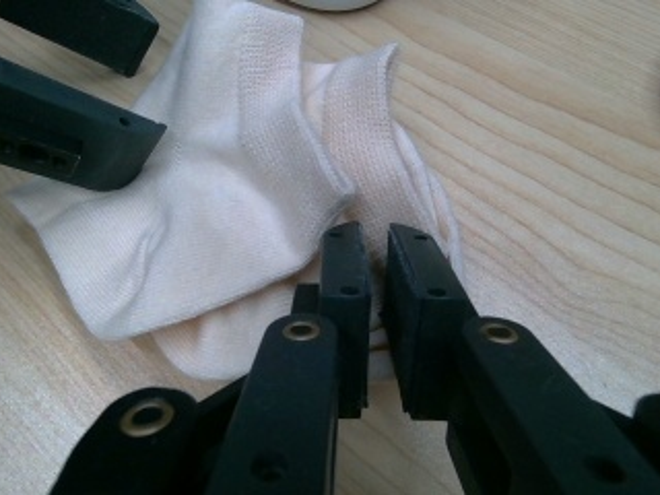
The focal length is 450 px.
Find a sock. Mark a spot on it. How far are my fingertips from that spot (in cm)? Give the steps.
Where the fingertips would meet: pixel (373, 273), depth ~ 11.2 cm
Sock: pixel (213, 229), depth ~ 9.9 cm
Forward = object depth - fingertip depth = 9.9 - 11.2 = -1.3 cm
Right of the fingertips ~ -3.6 cm
Down from the fingertips ~ -1.0 cm
Straight-line distance = sqrt(forward**2 + right**2 + down**2) = sqrt((-1.3)**2 + (-3.6)**2 + (-1.0)**2) = 4.0 cm
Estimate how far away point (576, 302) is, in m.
0.115
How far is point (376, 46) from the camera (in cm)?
16.1
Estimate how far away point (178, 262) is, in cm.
9.7
